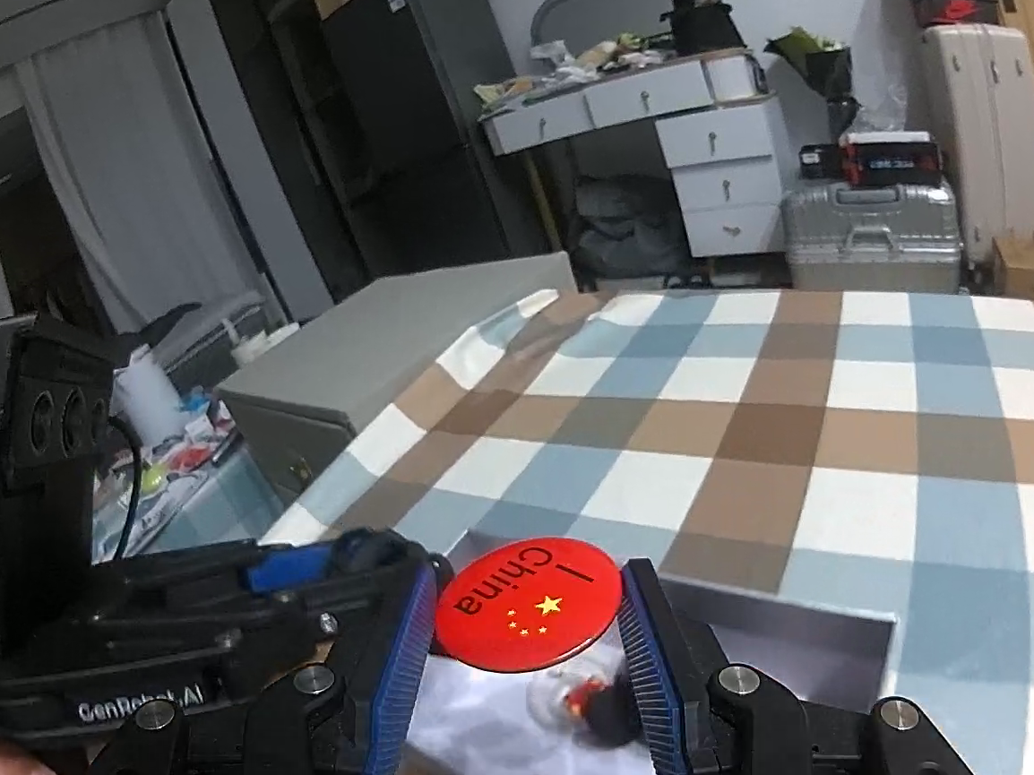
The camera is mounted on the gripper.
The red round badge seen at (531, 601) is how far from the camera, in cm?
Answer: 11.2 centimeters
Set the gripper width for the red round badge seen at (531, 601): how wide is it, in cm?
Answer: 4.1 centimeters
